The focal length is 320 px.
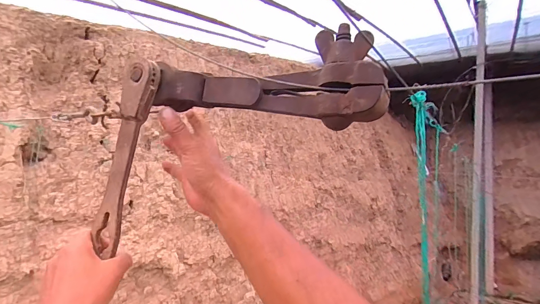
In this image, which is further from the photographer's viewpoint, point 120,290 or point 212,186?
point 120,290

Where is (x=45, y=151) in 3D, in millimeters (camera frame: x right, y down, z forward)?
(-1685, -2, 2384)

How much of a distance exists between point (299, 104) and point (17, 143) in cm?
254.3

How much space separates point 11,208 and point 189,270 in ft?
4.302

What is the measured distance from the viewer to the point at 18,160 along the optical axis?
2137 mm

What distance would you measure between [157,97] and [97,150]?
8.356 feet

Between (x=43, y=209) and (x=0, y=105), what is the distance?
80.9 centimetres

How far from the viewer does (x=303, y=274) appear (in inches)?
12.58

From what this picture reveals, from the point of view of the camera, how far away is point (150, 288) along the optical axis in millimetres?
2407

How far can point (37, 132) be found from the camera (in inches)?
93.53

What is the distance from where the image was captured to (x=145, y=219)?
2.596 meters

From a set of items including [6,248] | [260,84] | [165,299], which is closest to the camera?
[260,84]

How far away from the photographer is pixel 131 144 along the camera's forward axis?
1.287 ft

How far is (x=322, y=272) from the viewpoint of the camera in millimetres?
324

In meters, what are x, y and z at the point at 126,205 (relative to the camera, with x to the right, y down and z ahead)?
(-1.131, 0.422, 2.510)

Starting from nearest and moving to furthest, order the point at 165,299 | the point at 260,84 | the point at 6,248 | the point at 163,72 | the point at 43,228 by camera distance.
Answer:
the point at 260,84 < the point at 163,72 < the point at 6,248 < the point at 43,228 < the point at 165,299

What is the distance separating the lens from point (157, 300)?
7.852 ft

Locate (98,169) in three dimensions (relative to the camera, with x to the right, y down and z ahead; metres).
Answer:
(-1.366, 0.142, 2.534)

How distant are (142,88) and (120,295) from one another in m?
2.348

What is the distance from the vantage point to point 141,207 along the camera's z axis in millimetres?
2612

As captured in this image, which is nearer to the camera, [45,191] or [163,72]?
[163,72]

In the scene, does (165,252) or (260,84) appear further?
(165,252)

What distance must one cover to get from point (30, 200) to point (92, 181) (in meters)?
0.409
